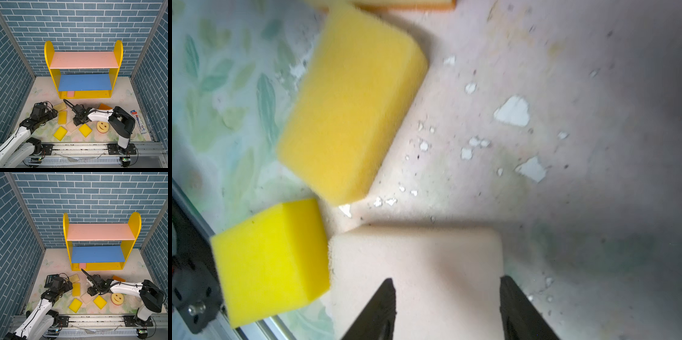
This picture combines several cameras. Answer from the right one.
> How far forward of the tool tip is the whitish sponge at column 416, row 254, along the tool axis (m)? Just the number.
0.03
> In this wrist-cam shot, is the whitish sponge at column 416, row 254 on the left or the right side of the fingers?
left
